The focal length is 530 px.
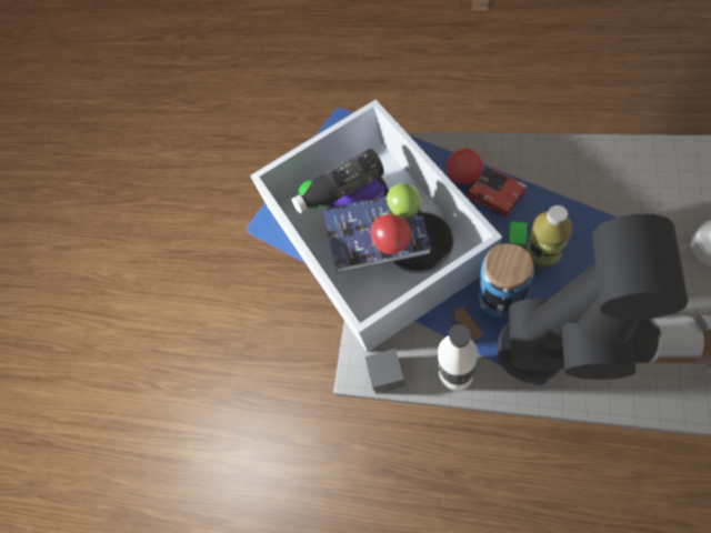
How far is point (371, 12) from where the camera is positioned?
260.1 cm

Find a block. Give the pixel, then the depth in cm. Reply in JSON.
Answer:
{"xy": [468, 321], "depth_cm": 97.8}

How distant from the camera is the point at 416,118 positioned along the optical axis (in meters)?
2.290

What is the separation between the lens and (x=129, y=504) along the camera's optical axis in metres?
1.788

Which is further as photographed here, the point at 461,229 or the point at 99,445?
the point at 99,445

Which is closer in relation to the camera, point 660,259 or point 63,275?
point 660,259

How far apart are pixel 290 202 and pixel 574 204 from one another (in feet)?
1.929

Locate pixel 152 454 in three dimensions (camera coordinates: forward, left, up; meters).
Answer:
(1.848, 0.702, -0.652)

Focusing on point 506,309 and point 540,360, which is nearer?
point 540,360

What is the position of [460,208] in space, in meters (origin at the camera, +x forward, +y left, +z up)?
(0.990, -0.195, 0.108)

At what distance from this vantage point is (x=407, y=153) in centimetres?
108.1

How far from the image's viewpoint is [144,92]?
2604 mm

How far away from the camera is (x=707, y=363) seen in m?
0.792

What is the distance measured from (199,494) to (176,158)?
1424 mm

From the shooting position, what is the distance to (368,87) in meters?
2.404

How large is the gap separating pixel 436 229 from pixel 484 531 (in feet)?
3.433

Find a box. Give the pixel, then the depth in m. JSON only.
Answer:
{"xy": [497, 191], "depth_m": 1.070}

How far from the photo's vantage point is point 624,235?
59.9 centimetres

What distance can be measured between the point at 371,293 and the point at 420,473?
0.904 metres

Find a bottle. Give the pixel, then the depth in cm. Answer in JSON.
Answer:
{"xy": [457, 359], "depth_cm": 80.2}
